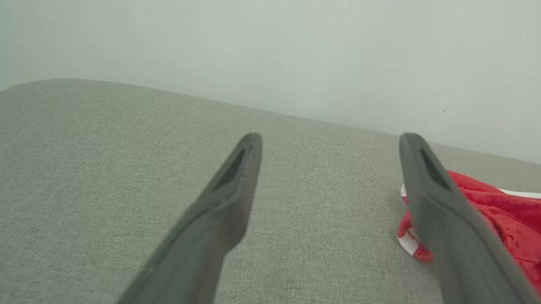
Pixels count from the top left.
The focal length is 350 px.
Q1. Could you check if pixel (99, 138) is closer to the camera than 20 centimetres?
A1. No.

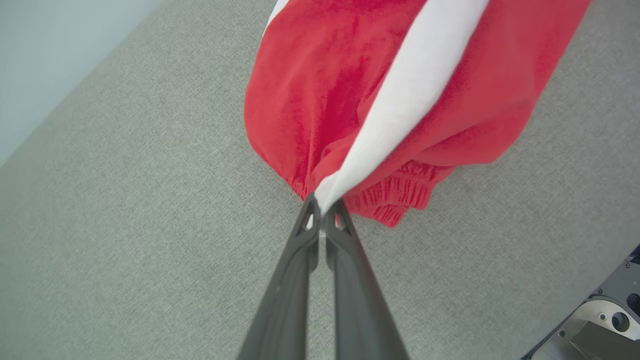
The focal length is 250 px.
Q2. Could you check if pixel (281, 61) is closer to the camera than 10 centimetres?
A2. No.

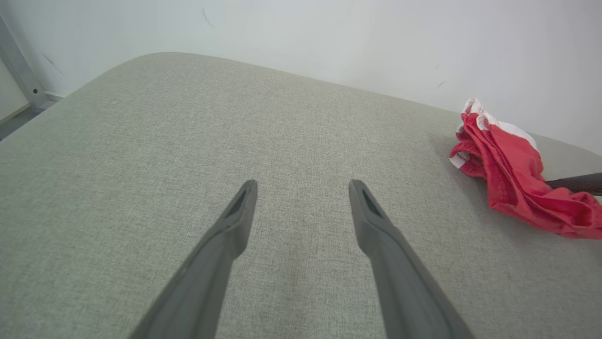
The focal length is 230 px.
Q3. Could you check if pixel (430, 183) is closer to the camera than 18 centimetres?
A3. No.

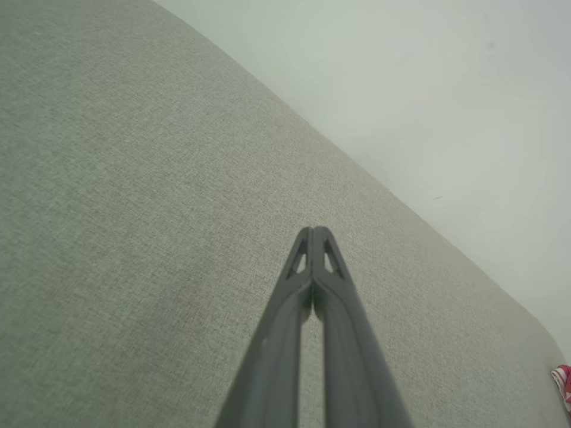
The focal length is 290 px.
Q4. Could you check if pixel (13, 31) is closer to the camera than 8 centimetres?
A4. No.

